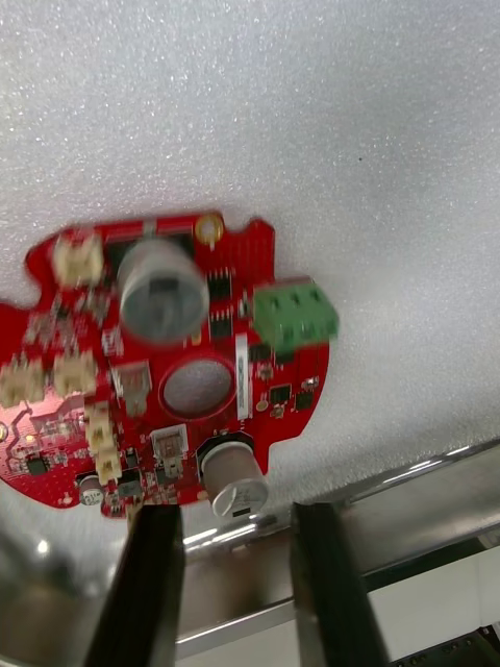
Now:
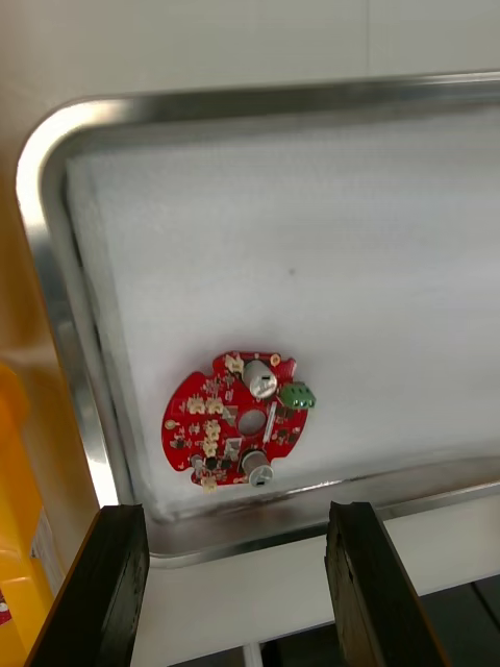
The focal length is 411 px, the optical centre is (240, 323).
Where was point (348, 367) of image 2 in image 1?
[409, 218]
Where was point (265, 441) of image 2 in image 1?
[242, 418]
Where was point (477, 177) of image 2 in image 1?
out of view
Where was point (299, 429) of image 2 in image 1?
[317, 381]
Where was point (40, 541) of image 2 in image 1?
out of view
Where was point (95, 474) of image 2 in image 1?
out of view
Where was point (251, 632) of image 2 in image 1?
out of view
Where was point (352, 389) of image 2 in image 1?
[426, 271]
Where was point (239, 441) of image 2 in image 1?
[180, 430]
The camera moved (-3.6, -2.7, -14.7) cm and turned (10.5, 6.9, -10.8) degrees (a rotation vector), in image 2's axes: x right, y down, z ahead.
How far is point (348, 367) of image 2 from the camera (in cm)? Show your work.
Match in image 1: (409, 218)
Lens distortion: small
Without the rotation = (409, 218) rotated by (-10.5, -6.9, 10.8) degrees = (359, 324)
Disparity in y = 324 - 367 = -43 px
Pixels from centre = 324 - 323 = 1 px
Depth = (focal length · move down - pixels from centre · move ahead) / disparity = (411 · (-2.7) - 1 · (-14.7)) / (-43) = (-1109.7 - (-14.7)) / (-43) = -1095 / (-43) = 25.5 cm
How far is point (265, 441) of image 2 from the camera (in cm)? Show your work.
Match in image 1: (242, 418)
Lens distortion: small
Without the rotation = (242, 418) rotated by (-10.5, -6.9, 10.8) degrees = (164, 497)
Disparity in x = 164 - 265 = -101 px
Pixels from centre = 164 - 240 = -76 px
Depth = (focal length · move right - pixels from centre · move ahead) / disparity = (411 · (-3.6) - (-76) · (-14.7)) / (-101) = (-1479.6 - 1117.2) / (-101) = -2596.8 / (-101) = 25.7 cm
